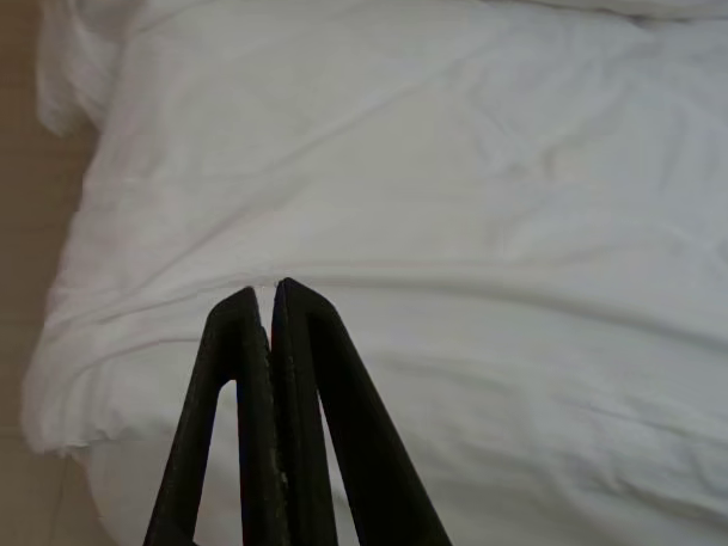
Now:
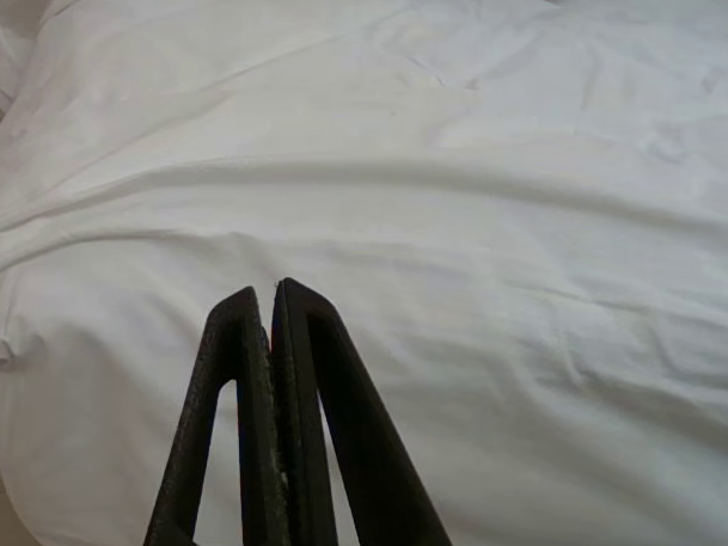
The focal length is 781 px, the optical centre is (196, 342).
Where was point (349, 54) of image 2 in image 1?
[429, 112]
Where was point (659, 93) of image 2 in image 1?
out of view
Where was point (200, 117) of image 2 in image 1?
[278, 204]
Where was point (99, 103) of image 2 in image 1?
[184, 175]
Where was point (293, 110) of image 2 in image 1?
[368, 199]
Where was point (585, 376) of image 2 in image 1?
[624, 487]
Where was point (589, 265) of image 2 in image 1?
[639, 386]
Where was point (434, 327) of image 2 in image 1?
[485, 438]
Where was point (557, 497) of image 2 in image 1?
out of view
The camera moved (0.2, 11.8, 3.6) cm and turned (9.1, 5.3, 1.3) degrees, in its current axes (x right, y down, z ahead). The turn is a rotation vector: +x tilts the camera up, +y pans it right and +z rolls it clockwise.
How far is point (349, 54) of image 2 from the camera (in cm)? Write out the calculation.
In image 1: (429, 112)
Lens distortion: small
Without the rotation = (429, 112) rotated by (-9.1, -5.3, -1.3) degrees = (342, 241)
Disparity in y = 241 - 54 = 187 px
Pixels from centre = 241 - 342 = -101 px
Depth = (focal length * move down - pixels from centre * move ahead) / disparity = (781 * 11.8 - (-101) * 3.6) / 187 = (9215.8 - (-363.6)) / 187 = 9579.4 / 187 = 51.2 cm
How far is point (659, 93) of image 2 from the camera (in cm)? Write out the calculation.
In image 1: out of view, so can't triangulate
Depth by eye ≈ 46.5 cm
